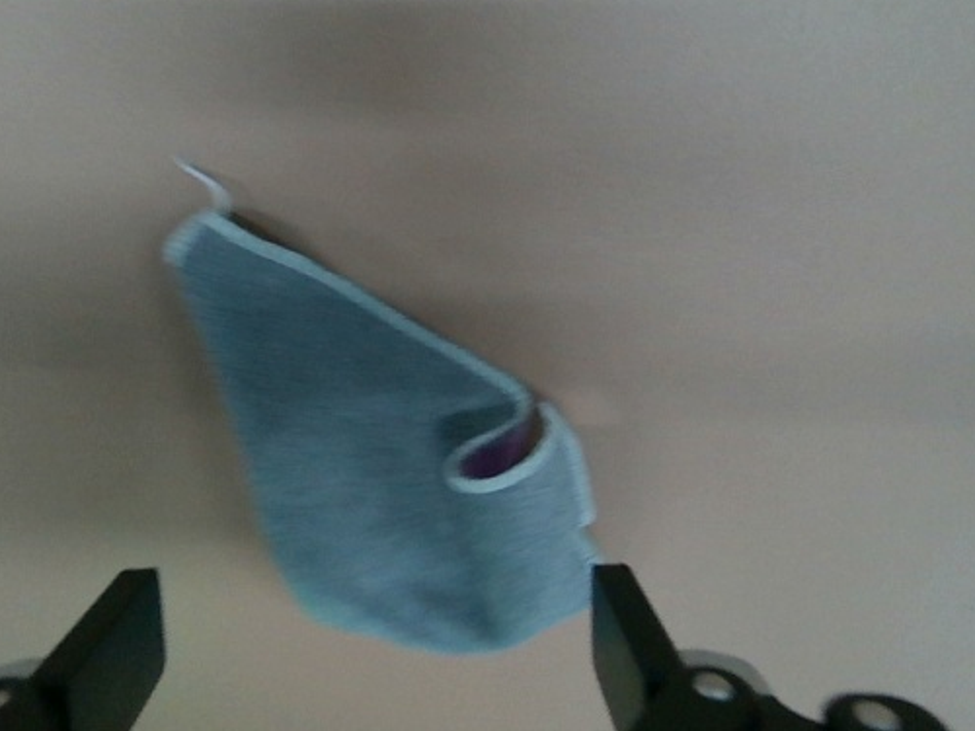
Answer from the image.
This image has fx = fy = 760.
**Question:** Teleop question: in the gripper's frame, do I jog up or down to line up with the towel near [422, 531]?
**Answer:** down

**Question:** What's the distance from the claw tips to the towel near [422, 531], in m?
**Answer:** 0.145 m

